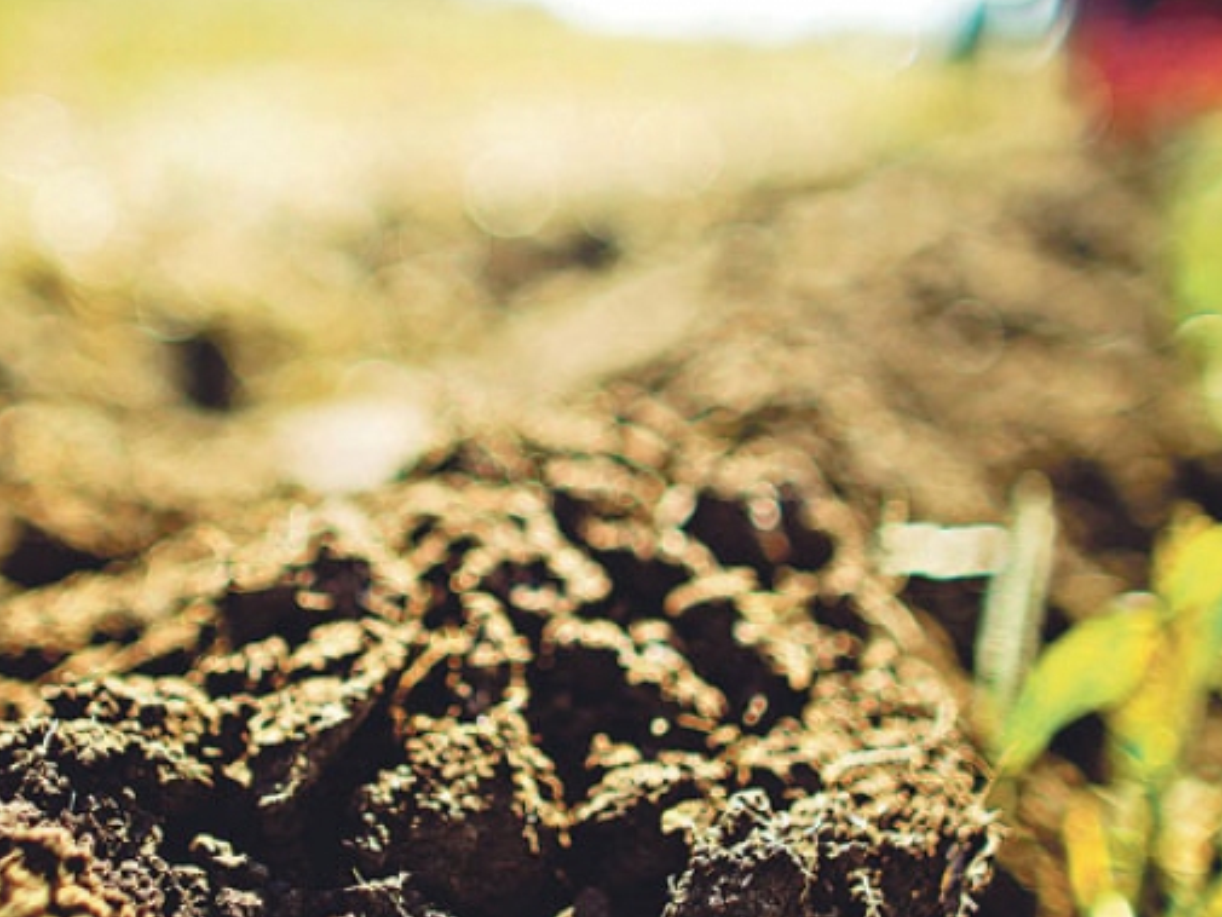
Input: Before I go further, how long is the green leaf at pixel <1080, 678>?
Output: 4.9 centimetres.
Input: Please report the distance between the lens and the green leaf at pixel <1080, 678>.
Output: Somewhere near 27.5 centimetres.
Input: What width must the gripper clear to close on the green leaf at pixel <1080, 678>?
Output: roughly 1.9 centimetres
